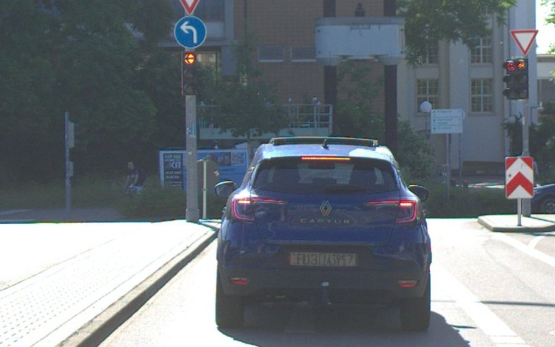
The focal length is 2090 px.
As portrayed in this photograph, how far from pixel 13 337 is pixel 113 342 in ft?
2.67

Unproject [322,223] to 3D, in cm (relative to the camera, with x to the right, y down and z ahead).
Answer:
(36, 40, 1664)

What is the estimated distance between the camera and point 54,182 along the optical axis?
3016 inches

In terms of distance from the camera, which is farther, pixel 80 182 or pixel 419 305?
pixel 80 182

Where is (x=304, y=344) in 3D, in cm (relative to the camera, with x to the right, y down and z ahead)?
(21, 133, 1632)

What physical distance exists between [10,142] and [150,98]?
18.7ft

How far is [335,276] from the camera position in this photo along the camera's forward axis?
16.6 meters

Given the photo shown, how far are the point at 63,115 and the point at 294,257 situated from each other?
6108 centimetres

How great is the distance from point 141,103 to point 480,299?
5809cm

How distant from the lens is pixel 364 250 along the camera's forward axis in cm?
1661

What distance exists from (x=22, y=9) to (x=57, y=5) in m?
2.36

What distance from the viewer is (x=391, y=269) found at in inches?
650

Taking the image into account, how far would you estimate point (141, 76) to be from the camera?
7811 cm

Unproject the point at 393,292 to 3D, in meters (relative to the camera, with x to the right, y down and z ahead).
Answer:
(0.92, 0.94, 16.56)

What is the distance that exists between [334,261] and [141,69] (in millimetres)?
61845

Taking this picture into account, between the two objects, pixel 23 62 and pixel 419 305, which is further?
pixel 23 62

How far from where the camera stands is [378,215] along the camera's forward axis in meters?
16.7

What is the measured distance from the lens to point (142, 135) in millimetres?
78642

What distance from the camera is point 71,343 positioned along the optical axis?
48.3 ft

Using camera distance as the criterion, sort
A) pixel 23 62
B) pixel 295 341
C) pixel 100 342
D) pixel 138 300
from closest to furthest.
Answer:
pixel 100 342, pixel 295 341, pixel 138 300, pixel 23 62

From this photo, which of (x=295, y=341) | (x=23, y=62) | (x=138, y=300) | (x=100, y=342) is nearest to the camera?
(x=100, y=342)

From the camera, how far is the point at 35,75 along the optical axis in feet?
250

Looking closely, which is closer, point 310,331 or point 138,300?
point 310,331
